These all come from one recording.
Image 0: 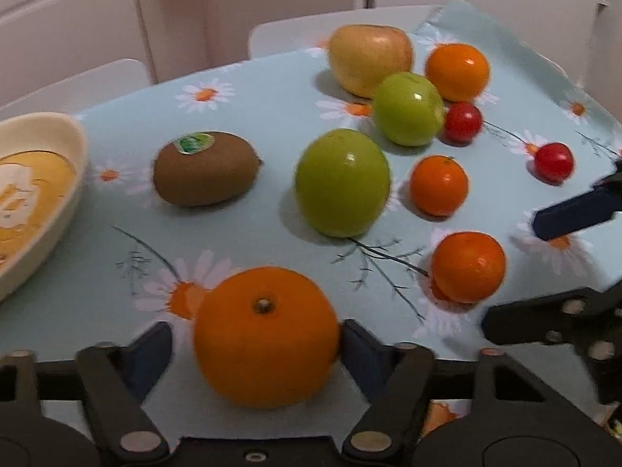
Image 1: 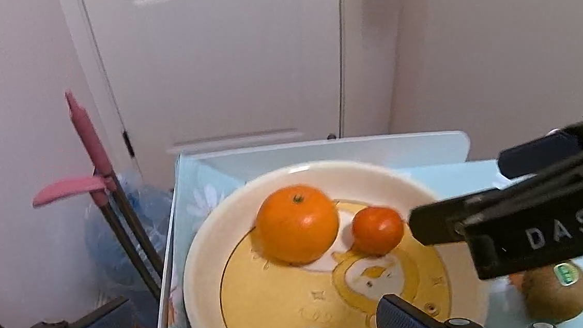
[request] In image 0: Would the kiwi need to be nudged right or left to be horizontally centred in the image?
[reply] Right.
